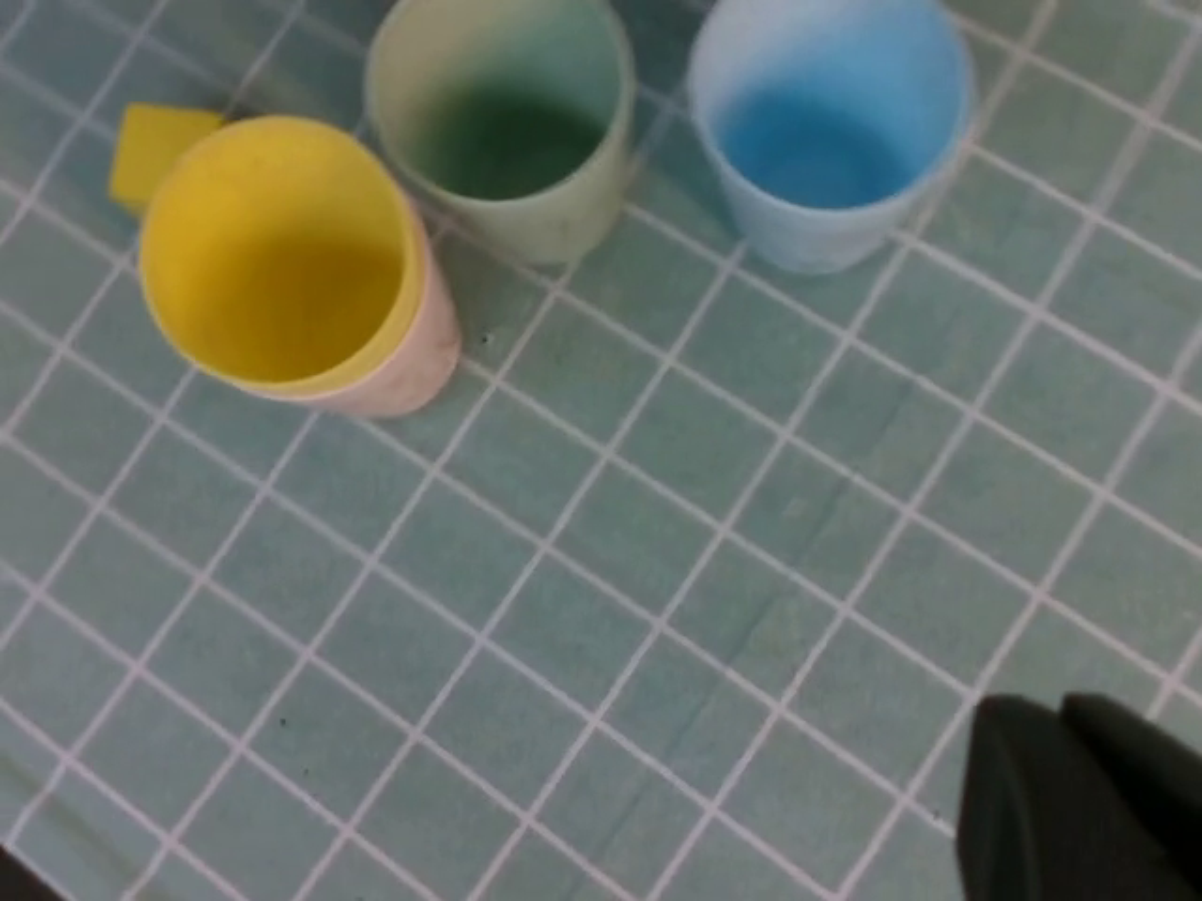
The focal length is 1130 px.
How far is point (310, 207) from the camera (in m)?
0.354
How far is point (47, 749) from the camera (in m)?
0.403
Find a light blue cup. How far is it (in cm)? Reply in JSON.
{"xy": [832, 104], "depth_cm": 39.4}
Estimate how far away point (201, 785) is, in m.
0.396
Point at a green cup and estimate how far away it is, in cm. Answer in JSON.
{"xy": [498, 98], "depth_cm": 40.2}
